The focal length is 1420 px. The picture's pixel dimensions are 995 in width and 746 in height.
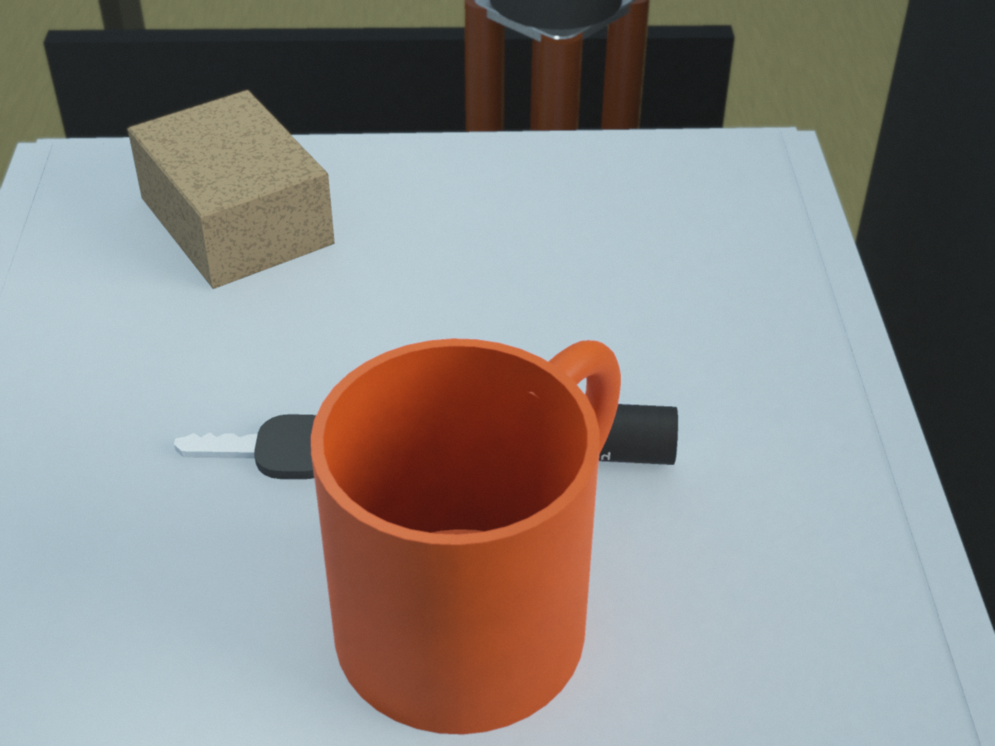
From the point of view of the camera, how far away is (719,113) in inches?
46.07

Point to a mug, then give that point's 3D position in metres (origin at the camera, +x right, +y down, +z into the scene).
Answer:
(459,473), at (-0.011, 0.029, 0.404)

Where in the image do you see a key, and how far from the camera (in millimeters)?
(267, 447), 445 millimeters

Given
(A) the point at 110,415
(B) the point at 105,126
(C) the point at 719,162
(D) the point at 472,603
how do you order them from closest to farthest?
(D) the point at 472,603 < (A) the point at 110,415 < (C) the point at 719,162 < (B) the point at 105,126

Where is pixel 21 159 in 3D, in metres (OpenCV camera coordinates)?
(-0.190, -0.085, 0.566)

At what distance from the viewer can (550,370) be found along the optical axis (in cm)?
36.4

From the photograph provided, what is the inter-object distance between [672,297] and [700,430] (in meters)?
0.067

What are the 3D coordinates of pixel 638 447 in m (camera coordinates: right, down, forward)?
(0.043, 0.023, 0.434)

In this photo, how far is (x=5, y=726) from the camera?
0.375 m

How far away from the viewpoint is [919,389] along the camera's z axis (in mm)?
1112

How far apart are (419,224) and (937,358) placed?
0.644 m

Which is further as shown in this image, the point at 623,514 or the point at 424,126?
the point at 424,126

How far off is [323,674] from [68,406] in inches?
5.49

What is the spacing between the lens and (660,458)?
0.436 meters

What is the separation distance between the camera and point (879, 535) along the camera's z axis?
1.392 ft

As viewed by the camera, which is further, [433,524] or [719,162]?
[719,162]

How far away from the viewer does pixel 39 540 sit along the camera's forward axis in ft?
1.382

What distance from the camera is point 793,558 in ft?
1.371

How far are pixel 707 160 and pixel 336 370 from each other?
186mm
